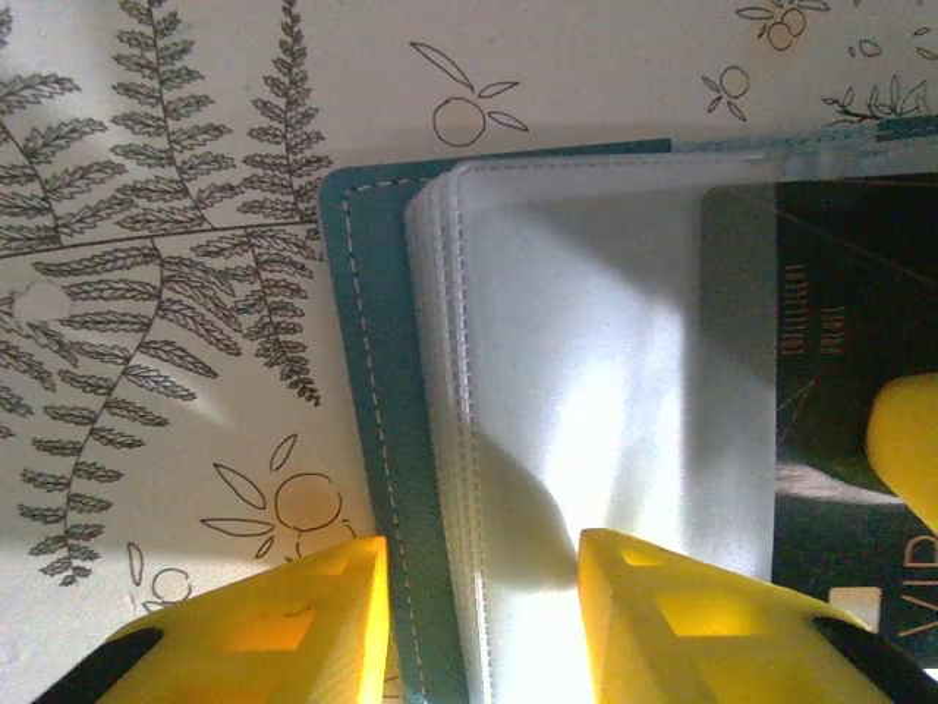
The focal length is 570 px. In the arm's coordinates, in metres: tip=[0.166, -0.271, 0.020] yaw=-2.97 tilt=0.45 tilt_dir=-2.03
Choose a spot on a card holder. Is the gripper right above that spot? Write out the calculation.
Card holder: at (374, 367)
Going straight down, the gripper lands at: (485, 561)
Gap right in the image ~ -0.017 m
Gap up in the image ~ 0.033 m
Image right, in the arm's axes = (cos(yaw), sin(yaw)) = (cos(-2.97), sin(-2.97)) = (-0.985, -0.171)
Image up, in the arm's axes = (-sin(yaw), cos(yaw)) = (0.171, -0.985)
Move = gap right * image right + gap up * image up = -0.017 * (-0.985, -0.171) + 0.033 * (0.171, -0.985) = (0.022, -0.030) m
New position = tip + move = (0.166, -0.271) + (0.022, -0.030) = (0.188, -0.301) m
Distance to move = sqrt(0.022**2 + (-0.030)**2) = 0.037 m
Lined up (within 0.02 m)? 0.037 >= 0.02, so no
